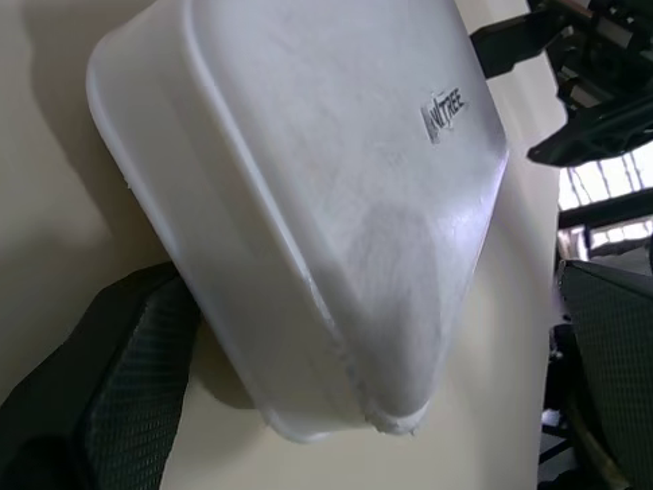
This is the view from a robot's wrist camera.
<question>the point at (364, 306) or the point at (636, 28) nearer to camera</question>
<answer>The point at (364, 306)</answer>
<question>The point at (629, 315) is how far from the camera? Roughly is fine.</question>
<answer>Roughly 8cm</answer>
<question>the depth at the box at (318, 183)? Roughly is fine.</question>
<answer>Roughly 8cm</answer>
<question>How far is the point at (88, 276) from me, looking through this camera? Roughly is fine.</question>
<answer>Roughly 8cm</answer>
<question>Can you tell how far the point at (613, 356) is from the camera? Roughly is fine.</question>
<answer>Roughly 8cm</answer>
